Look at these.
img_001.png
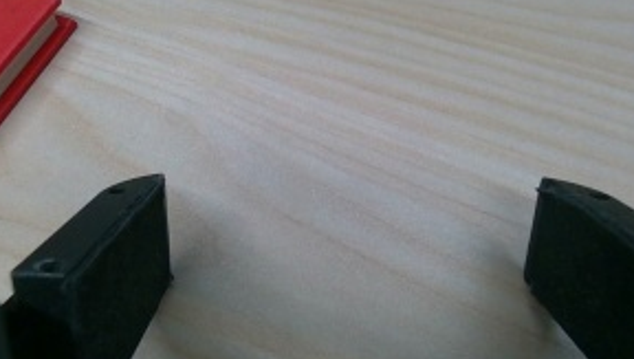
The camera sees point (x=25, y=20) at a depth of 120 mm.
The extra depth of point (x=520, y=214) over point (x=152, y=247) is 32 mm.
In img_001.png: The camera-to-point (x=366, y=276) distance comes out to 104 mm.
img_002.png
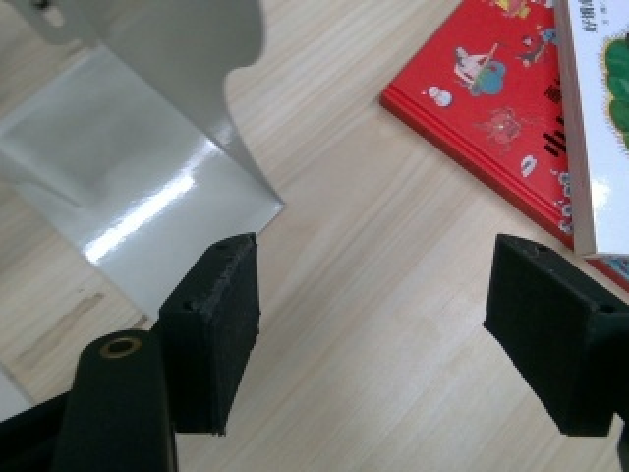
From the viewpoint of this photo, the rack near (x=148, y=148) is 224 mm away.
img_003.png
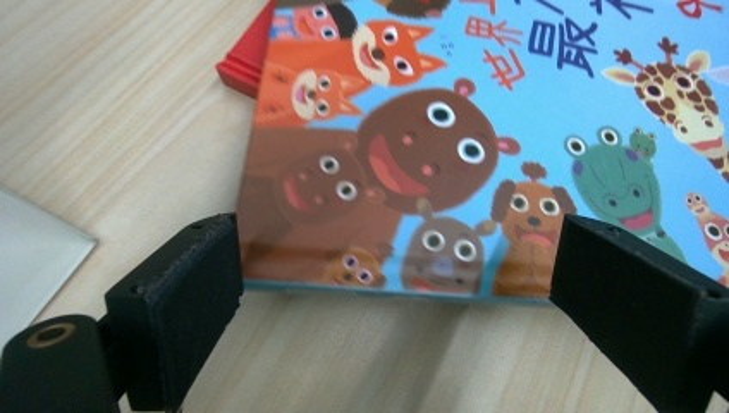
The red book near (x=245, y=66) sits 152 mm from the camera.
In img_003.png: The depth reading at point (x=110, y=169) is 141 mm.
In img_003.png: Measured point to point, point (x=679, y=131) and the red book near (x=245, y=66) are 161 mm apart.
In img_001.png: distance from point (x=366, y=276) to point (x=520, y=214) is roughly 39 mm
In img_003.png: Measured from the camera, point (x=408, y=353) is 133 mm away.
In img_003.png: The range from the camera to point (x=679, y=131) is 126 mm.
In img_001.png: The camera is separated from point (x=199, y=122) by 121 mm.
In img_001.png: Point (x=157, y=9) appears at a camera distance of 139 mm.
